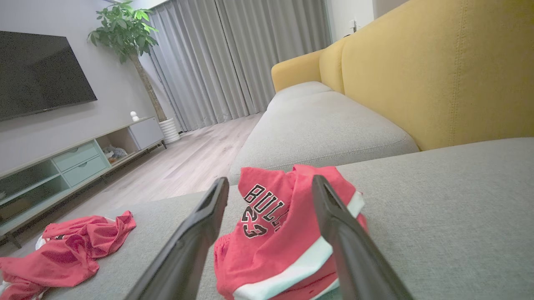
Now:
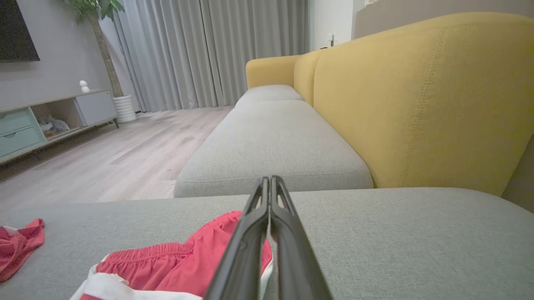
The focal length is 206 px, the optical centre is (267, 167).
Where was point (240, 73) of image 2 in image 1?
[266, 80]
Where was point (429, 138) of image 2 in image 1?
[473, 93]
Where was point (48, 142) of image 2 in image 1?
[112, 167]
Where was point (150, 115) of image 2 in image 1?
[191, 133]
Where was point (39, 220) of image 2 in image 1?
[128, 211]
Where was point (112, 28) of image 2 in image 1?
[149, 62]
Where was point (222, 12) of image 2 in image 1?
[242, 26]
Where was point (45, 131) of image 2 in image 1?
[109, 158]
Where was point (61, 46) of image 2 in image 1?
[112, 85]
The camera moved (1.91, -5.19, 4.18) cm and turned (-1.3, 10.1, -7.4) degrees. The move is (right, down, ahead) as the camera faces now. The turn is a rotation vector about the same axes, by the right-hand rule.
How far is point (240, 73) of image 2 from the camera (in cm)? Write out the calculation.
Same point in image 1: (266, 80)
Lens distortion: small
Corrected for the turn = (266, 80) rotated by (1.3, -10.1, 7.4) degrees = (241, 72)
Parallax in x = 241 - 240 = 1 px, too small to triangulate
Depth by eye ~ 336.0 cm
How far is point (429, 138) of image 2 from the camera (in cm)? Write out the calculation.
Same point in image 1: (473, 93)
Lens distortion: too large to triangulate
Depth by eye ~ 43.2 cm
